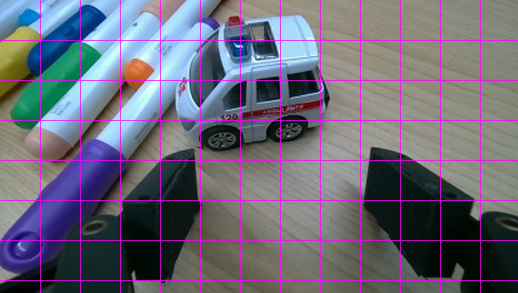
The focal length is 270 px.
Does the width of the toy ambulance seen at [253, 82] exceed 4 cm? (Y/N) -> Y
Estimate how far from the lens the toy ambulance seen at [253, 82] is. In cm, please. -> Looks like 9.0 cm.
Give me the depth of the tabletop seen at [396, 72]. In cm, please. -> The camera is 14.2 cm from the tabletop seen at [396, 72].
